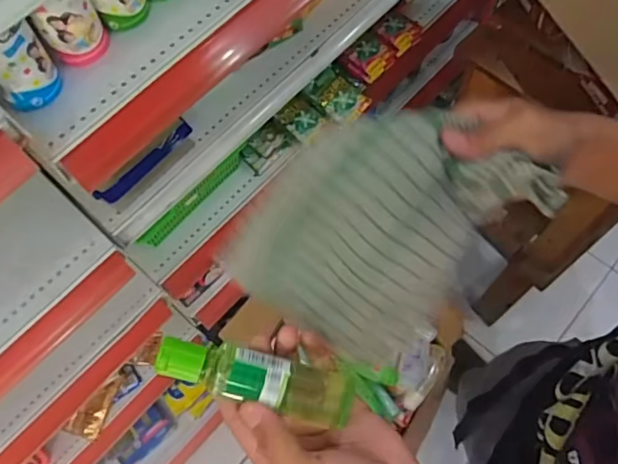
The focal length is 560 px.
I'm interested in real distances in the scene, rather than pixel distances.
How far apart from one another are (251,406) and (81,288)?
41.6 centimetres

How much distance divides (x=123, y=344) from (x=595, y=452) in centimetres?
68.9

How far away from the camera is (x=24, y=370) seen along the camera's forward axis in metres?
0.649

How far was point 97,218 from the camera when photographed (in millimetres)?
666

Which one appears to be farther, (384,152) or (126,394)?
(126,394)

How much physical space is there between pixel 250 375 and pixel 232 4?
401mm

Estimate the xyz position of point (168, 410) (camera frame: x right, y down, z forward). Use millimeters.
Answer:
(-307, 387, 1208)

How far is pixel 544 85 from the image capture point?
80.0 cm

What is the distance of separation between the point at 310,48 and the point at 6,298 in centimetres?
49.4

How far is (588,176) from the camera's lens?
388 mm

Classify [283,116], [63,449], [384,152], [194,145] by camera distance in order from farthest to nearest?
1. [63,449]
2. [283,116]
3. [194,145]
4. [384,152]

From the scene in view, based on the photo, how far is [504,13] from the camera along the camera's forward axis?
2.842ft

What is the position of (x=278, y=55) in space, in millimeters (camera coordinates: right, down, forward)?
(-41, -238, 749)

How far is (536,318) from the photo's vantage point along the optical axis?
146.4 centimetres

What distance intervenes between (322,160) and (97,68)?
32.1cm

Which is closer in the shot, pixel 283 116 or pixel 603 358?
pixel 603 358

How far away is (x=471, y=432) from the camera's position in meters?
0.645

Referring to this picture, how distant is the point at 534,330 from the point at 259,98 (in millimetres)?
1069

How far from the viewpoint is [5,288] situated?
24.86 inches

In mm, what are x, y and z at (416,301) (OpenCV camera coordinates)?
(68, 44, 351)

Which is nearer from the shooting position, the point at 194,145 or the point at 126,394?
the point at 194,145

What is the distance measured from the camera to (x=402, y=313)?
354mm

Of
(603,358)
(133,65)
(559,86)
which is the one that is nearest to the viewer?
(603,358)
